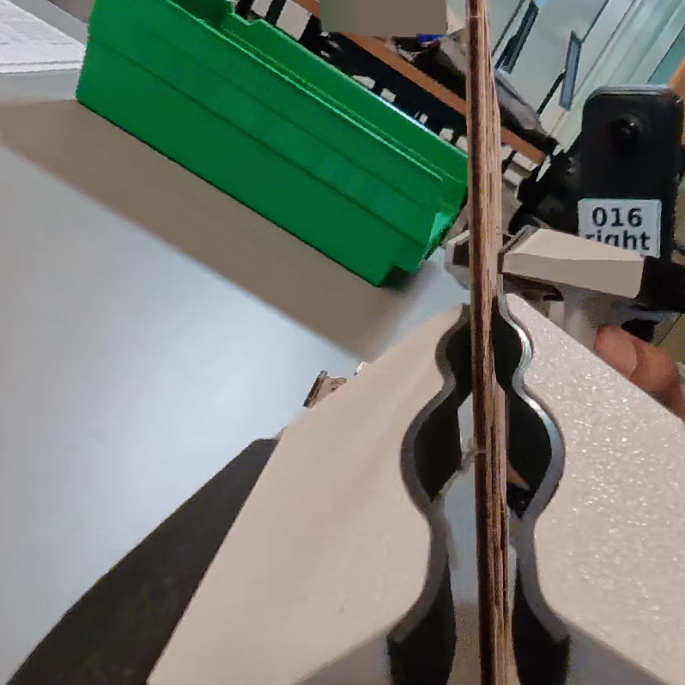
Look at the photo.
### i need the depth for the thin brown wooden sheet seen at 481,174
5.0 inches

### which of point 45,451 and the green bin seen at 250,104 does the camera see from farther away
the green bin seen at 250,104

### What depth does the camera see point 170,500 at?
10.7 inches

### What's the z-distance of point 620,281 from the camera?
8.2 inches

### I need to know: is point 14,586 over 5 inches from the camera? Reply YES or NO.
YES

